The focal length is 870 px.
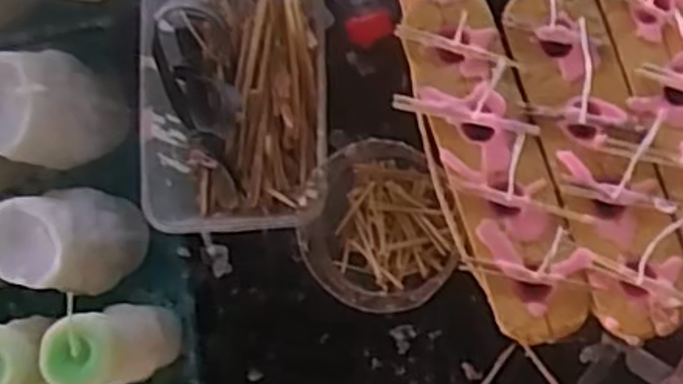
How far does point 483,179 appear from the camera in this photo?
1.259 feet

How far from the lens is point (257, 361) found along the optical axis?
0.619 metres

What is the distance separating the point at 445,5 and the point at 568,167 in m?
0.092

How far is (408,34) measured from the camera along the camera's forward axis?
39.0cm

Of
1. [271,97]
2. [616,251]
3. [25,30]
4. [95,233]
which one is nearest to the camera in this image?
[616,251]

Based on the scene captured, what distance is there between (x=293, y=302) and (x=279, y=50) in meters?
0.177

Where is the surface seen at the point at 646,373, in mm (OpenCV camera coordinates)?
(201, 120, 554)

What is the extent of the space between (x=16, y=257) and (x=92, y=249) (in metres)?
0.048

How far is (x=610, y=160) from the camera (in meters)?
0.374

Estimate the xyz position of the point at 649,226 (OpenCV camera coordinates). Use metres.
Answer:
(0.134, 0.015, 0.366)

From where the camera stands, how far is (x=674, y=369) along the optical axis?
551mm

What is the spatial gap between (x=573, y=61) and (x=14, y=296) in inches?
20.31

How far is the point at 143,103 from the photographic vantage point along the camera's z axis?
56.1 centimetres

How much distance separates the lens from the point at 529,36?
0.381m

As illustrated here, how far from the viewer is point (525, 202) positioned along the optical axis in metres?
0.376

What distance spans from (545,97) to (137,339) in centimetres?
34.9

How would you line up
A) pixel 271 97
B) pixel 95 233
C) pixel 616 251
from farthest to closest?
pixel 95 233 > pixel 271 97 > pixel 616 251

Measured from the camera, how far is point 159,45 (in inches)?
22.44

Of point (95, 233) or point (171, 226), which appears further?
point (95, 233)

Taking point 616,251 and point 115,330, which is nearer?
point 616,251

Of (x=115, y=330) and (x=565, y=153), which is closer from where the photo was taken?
(x=565, y=153)

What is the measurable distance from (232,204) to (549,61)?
0.951 ft

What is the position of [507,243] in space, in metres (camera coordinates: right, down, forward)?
(0.074, 0.023, 0.380)
